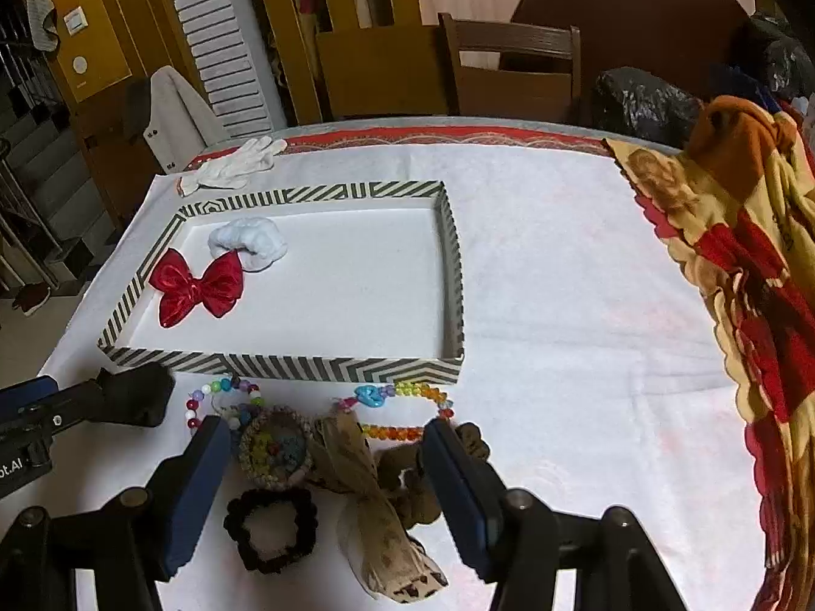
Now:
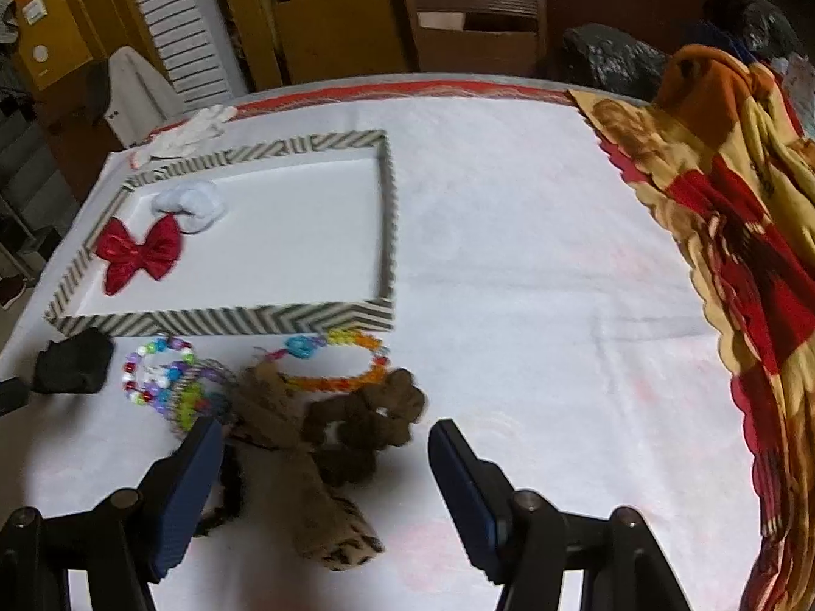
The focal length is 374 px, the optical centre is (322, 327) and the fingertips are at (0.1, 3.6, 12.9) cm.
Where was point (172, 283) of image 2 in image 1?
[233, 321]
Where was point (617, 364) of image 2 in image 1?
[648, 417]
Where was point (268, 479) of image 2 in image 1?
[344, 521]
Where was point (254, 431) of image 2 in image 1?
[329, 475]
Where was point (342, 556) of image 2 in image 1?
[412, 590]
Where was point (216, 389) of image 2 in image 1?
[289, 434]
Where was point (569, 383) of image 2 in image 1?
[606, 434]
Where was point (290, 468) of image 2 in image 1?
[367, 512]
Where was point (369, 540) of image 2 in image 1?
[437, 576]
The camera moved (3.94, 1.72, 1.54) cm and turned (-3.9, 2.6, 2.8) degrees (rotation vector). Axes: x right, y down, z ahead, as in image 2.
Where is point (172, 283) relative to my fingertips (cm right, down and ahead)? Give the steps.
Match in image 1: (233, 321)
Lens distortion: too large to triangulate
Estimated depth ≈ 32.4 cm
Right of the camera ≈ -13.9 cm
Down from the camera ≈ -4.1 cm
Offset = (right, down, depth) - fingertips = (-13.9, -4.1, 32.4) - (0.1, 3.6, 12.9) = (-14.0, -7.7, 19.5) cm
Between the fingers? no
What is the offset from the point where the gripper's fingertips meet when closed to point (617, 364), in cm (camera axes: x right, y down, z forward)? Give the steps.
Match in image 1: (648, 417)
Lens distortion: too large to triangulate
Estimated depth ≈ 20.1 cm
Right of the camera ≈ 20.7 cm
Down from the camera ≈ 2.6 cm
Offset = (right, down, depth) - fingertips = (20.7, 2.6, 20.1) - (0.1, 3.6, 12.9) = (20.6, -1.0, 7.2) cm
Between the fingers? no
